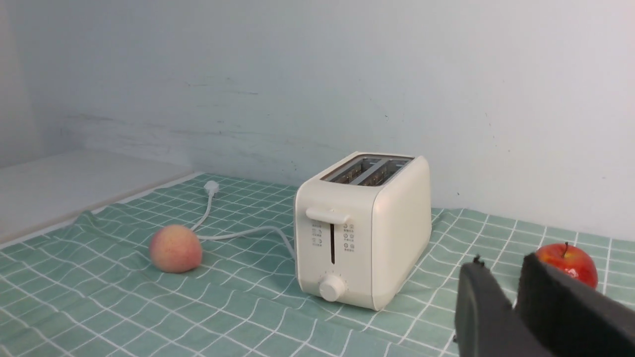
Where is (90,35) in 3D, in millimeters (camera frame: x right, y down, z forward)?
(-495, -317, 974)

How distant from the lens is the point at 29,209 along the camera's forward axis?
2.427ft

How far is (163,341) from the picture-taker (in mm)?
409

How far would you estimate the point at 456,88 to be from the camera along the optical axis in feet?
2.08

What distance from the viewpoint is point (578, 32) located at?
1.790ft

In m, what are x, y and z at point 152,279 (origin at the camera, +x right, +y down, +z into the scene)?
(-0.191, 0.110, 0.514)

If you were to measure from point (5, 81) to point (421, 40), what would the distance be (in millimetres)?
1043

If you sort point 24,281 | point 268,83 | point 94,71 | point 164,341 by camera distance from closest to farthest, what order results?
point 164,341 < point 24,281 < point 268,83 < point 94,71

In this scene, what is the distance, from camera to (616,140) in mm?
560

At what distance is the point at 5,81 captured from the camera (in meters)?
1.12

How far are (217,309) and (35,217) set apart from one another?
0.43 meters

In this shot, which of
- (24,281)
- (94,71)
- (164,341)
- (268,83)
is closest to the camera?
(164,341)

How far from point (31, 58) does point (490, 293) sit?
1.29 meters

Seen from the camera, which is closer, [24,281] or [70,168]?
[24,281]

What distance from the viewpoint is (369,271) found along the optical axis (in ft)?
1.44

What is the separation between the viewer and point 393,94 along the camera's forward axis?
2.241 feet

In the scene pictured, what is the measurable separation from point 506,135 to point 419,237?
0.20 metres

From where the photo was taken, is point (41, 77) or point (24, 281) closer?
point (24, 281)

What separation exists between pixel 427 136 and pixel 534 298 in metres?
0.59

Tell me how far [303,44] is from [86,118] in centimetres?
64.0

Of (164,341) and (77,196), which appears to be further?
(77,196)

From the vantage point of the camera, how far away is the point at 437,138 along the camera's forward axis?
67.1 centimetres

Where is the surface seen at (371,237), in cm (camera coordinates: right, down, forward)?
(5.0, 5.3, 43.2)
